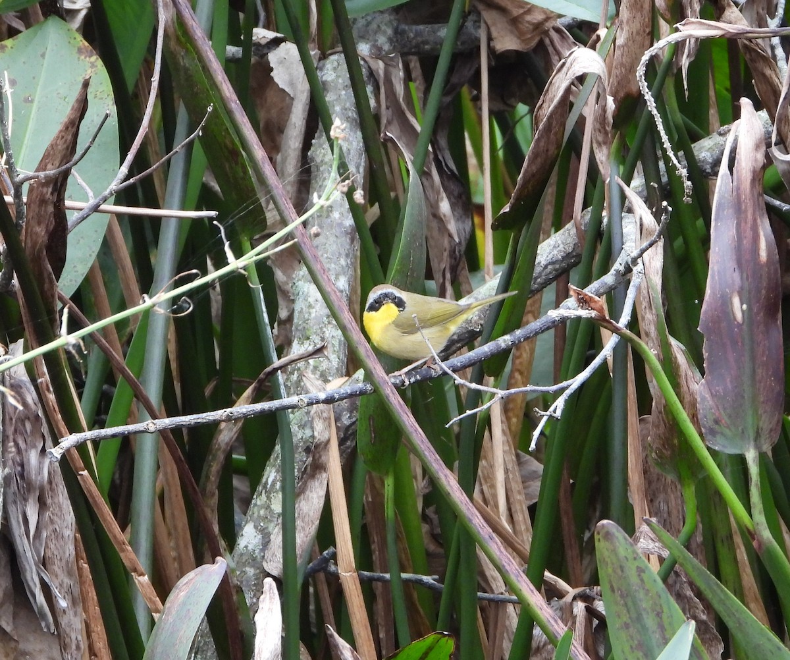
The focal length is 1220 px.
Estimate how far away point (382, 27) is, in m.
1.19
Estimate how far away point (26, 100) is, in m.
0.90
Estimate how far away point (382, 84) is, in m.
1.10
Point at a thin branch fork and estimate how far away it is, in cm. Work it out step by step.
Position in the image: (368, 388)
Endpoints: (56, 460), (658, 237)
Size in the image = √((658 - 56)² + (460 - 237)²) = 642 px
Actual size ≈ 41.1 cm
Distance = focal length · actual size / size in the image = 1220 · 41.1 / 642 = 78.1 cm
